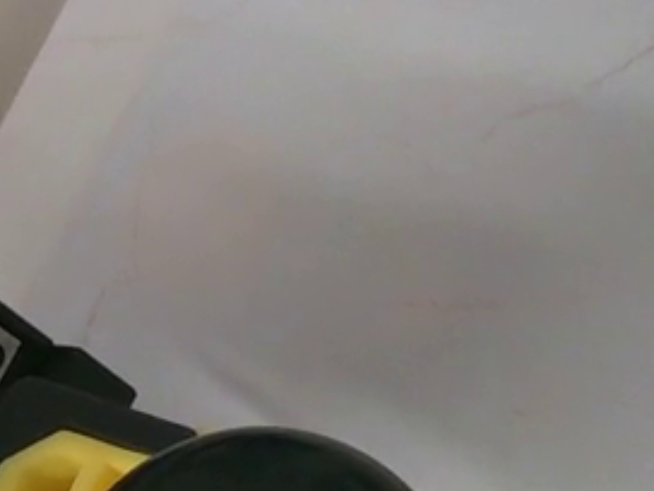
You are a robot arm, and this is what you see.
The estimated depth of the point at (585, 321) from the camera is 0.303 m.
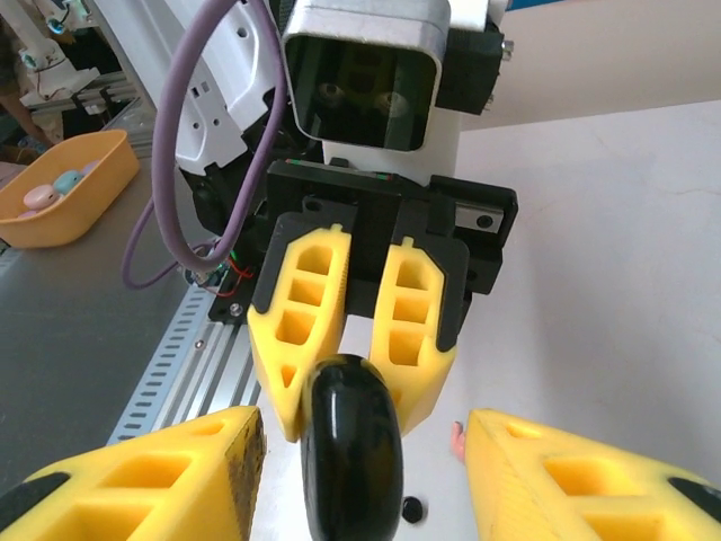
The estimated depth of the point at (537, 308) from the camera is 0.397 m.
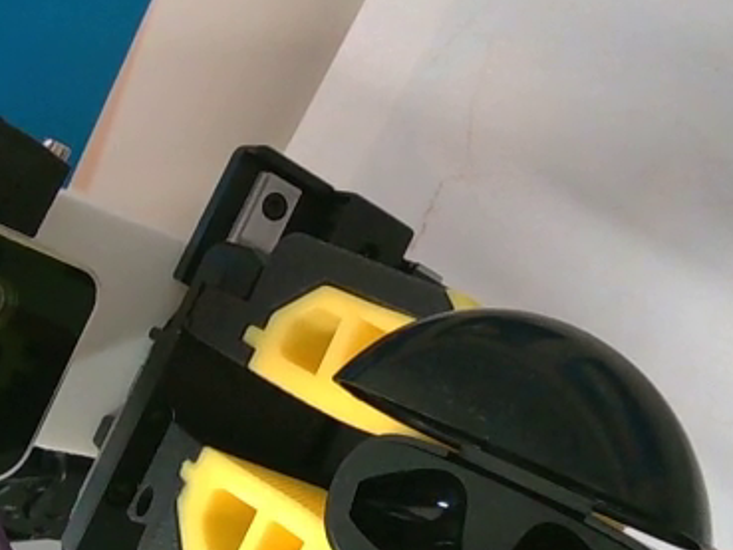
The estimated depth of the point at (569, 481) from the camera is 0.086 m.
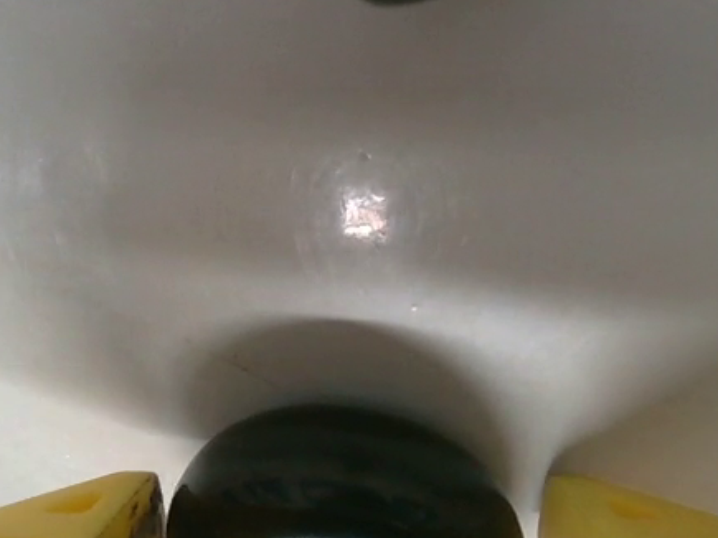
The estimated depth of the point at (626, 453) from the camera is 0.085 m.
